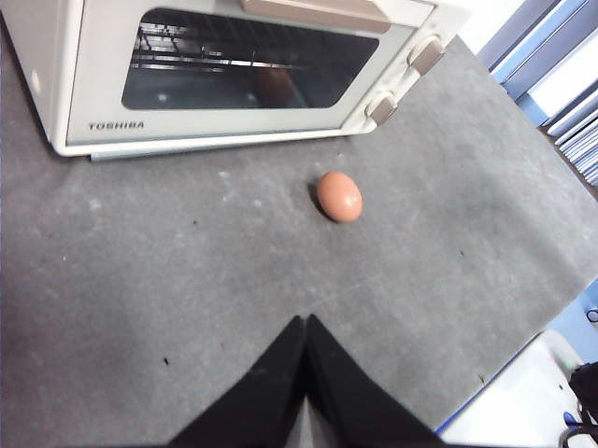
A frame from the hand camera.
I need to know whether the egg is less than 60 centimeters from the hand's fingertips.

Yes.

